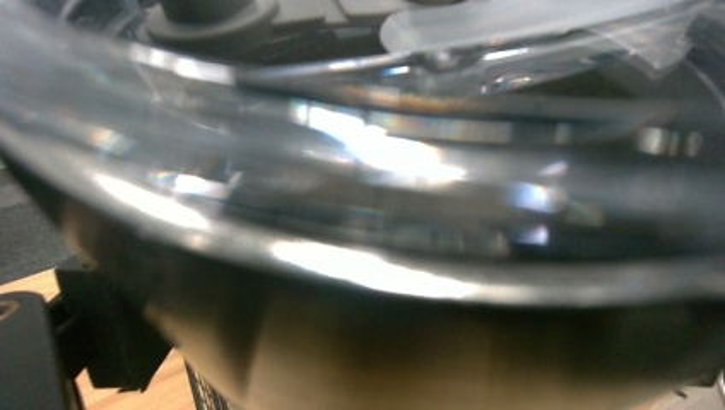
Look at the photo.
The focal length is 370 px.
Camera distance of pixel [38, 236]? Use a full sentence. From the viewpoint of this photo, pixel [38, 236] is 49.3 in away.
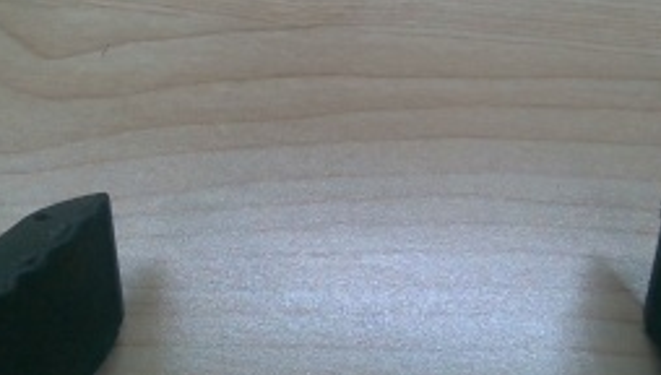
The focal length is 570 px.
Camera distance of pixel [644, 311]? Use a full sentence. From the viewpoint of this photo, pixel [644, 311] is 3.9 in away.
